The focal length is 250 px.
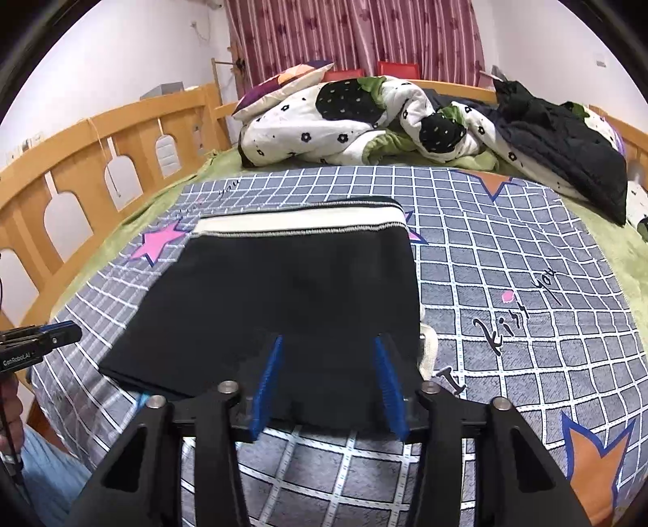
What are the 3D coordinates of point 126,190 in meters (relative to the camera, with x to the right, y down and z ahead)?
(-0.658, -0.278, 0.578)

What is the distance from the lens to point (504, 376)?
0.555 ft

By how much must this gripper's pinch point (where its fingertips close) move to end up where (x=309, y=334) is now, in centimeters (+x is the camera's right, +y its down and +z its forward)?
(-1.6, 0.9, 6.2)

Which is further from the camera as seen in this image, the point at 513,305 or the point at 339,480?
the point at 513,305

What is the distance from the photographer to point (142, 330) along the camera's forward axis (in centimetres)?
21.4

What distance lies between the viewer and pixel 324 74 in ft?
1.978

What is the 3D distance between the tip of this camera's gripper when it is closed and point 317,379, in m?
0.051

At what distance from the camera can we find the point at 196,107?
81.8 cm

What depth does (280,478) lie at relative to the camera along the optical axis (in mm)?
133

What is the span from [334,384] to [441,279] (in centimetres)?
18.5

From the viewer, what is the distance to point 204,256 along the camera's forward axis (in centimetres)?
29.4

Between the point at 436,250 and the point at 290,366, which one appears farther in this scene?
the point at 436,250

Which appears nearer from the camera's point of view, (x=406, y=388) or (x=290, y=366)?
(x=406, y=388)

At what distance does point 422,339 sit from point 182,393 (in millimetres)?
202

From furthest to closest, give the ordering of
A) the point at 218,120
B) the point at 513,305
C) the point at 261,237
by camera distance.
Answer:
the point at 218,120
the point at 261,237
the point at 513,305

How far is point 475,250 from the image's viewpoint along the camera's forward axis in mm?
305

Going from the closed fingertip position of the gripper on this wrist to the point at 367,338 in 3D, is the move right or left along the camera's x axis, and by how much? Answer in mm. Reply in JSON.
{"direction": "right", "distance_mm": 28}

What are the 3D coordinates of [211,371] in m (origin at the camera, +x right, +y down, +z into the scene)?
(-0.093, 0.076, 0.172)

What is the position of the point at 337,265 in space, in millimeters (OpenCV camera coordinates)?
(8, -10, 236)

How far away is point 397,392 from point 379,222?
0.697 feet

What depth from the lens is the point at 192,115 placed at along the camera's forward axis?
81.0 cm

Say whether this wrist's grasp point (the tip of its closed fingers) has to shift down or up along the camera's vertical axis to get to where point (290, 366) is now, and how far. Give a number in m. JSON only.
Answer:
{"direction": "down", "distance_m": 0.029}

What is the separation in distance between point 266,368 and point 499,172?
761 millimetres

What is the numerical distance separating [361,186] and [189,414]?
494 millimetres

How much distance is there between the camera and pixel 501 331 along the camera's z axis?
206 millimetres

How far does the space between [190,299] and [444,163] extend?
668 mm

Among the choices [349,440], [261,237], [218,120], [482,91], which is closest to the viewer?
[349,440]
